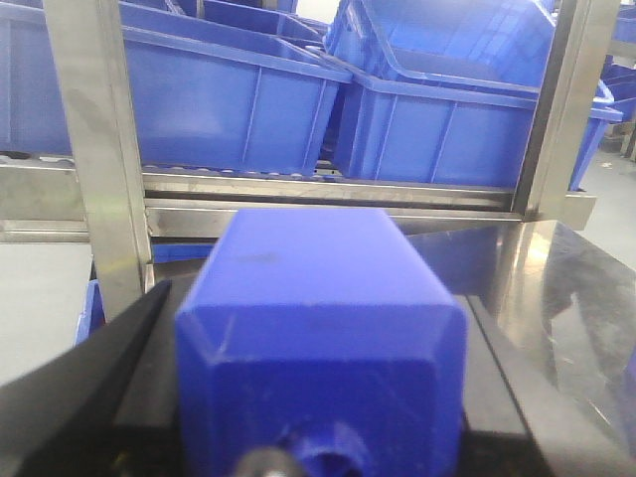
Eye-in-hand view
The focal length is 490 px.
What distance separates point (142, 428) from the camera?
About 0.072 m

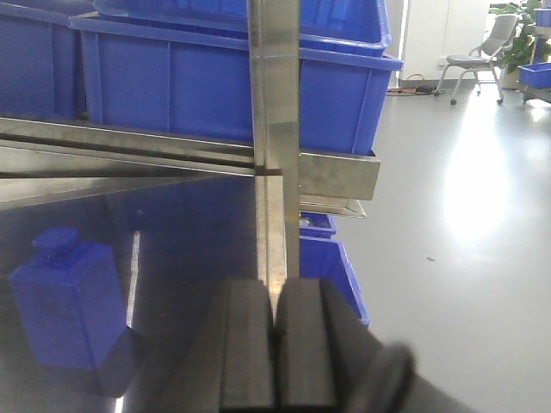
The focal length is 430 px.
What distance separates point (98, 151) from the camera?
About 0.625 m

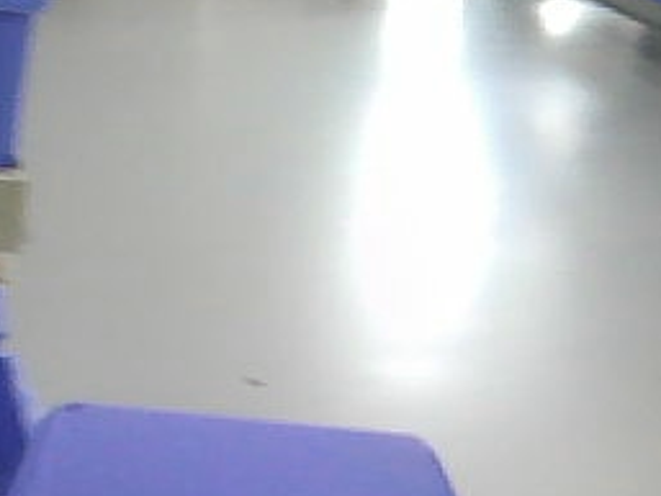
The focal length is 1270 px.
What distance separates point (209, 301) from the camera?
About 2.766 m

